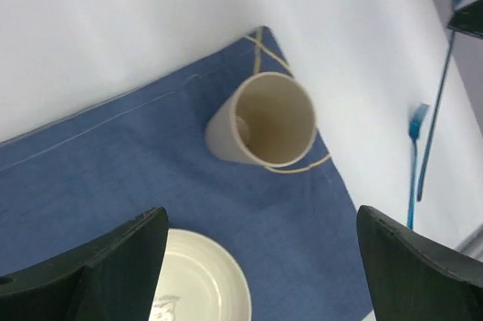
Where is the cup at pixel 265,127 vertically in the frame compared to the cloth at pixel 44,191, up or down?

up

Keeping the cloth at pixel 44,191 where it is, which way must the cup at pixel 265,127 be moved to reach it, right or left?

left

